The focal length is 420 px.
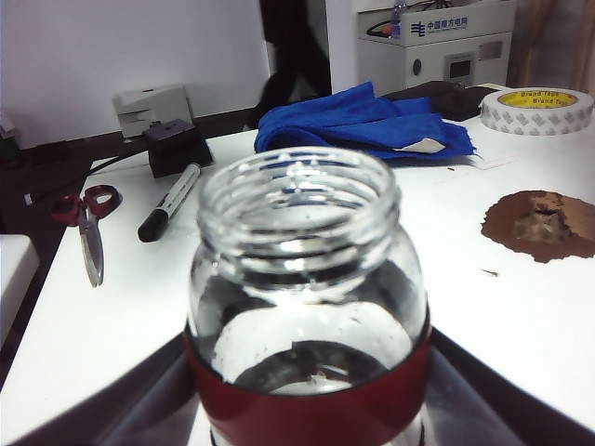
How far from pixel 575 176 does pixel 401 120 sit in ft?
0.535

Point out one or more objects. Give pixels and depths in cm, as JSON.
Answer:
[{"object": "bottle", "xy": [308, 279], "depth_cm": 6.9}, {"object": "marker", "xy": [172, 200], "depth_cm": 38.1}]

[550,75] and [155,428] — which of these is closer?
[155,428]

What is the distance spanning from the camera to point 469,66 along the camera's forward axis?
155.4cm

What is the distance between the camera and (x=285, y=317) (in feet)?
0.232

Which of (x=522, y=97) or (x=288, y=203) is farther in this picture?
(x=522, y=97)

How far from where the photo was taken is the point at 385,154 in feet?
1.329

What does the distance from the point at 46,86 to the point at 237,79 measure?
127.6cm

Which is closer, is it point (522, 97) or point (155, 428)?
point (155, 428)

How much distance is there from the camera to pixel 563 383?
182mm

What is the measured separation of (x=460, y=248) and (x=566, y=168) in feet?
0.566

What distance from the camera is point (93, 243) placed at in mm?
348

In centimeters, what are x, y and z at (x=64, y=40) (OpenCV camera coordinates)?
(-152.7, -116.7, 272.0)

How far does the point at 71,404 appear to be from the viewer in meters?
0.208

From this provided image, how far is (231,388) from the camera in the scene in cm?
7.4

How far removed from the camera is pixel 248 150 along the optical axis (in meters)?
0.514

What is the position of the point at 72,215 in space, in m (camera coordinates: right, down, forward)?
(-0.211, -0.007, 0.390)
